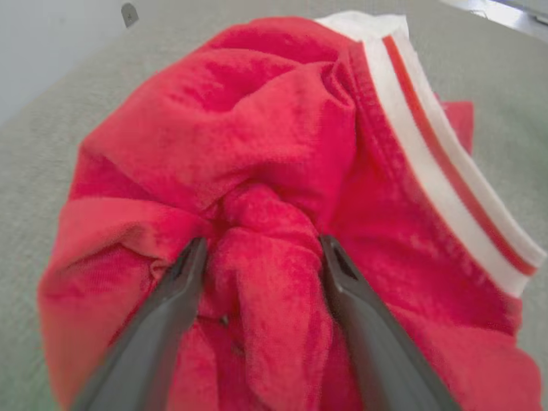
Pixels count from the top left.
Judging by depth only, is the surface at x=17, y=243 nearer to the viewer than the surface at x=390, y=346? Format: JSON
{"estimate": false}
Depth of the surface at x=16, y=52 from the viewer, in cm? Format: JSON
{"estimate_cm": 23.8}
distance camera the surface at x=7, y=70
Measure in cm. Format: JSON
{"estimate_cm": 23.7}
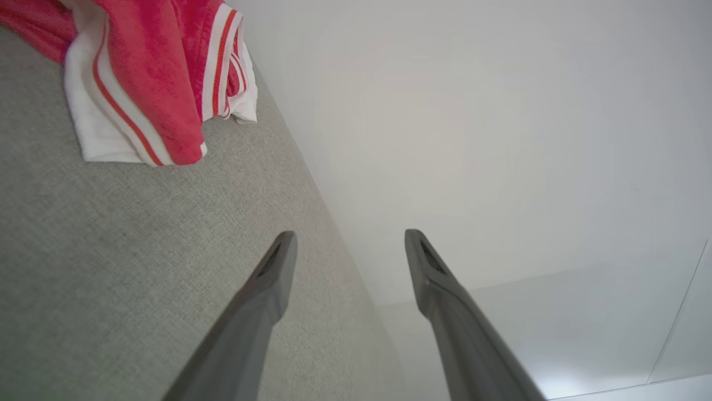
Judging by depth only, is the surface at x=207, y=289 nearer to the viewer than the surface at x=561, y=38? Format: JSON
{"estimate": true}
Depth of the surface at x=544, y=324 from the viewer, in cm? Format: JSON
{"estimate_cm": 85.2}
distance camera the surface at x=338, y=294
Measure in cm. Format: JSON
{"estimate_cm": 36.2}
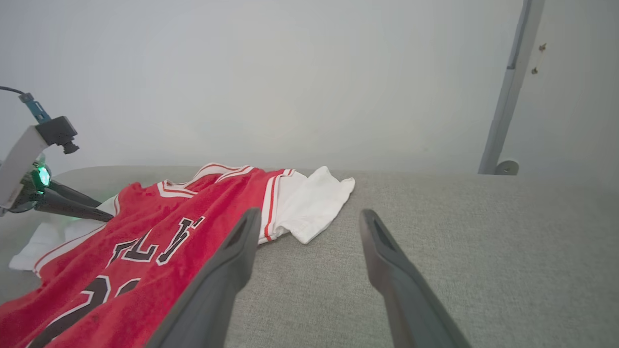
Judging by depth only, is the surface at x=207, y=17 nearer to the viewer than the surface at x=322, y=297? Format: JSON
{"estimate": false}
Depth of the surface at x=371, y=137 from the viewer, in cm? Format: JSON
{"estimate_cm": 48.2}
distance camera the surface at x=215, y=68
Measure in cm. Format: JSON
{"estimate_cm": 47.0}
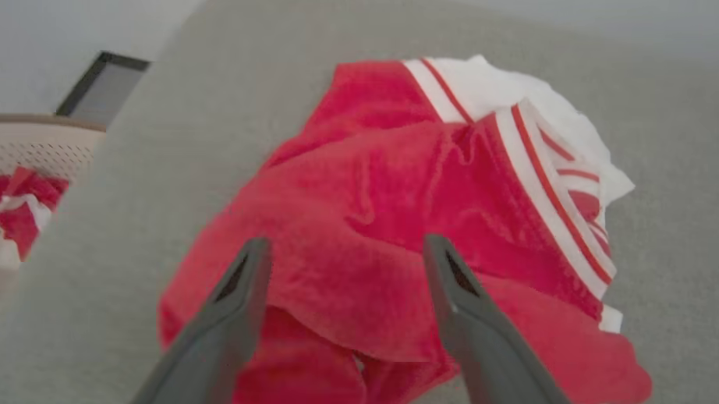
Judging by depth only, is the surface at x=64, y=314 nearer to the viewer than the surface at x=148, y=122? Format: JSON
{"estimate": true}
Depth of the surface at x=171, y=393 from the viewer, in cm? Format: JSON
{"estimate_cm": 6.1}
distance camera the surface at x=33, y=203
Measure in cm. Format: JSON
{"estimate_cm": 54.1}
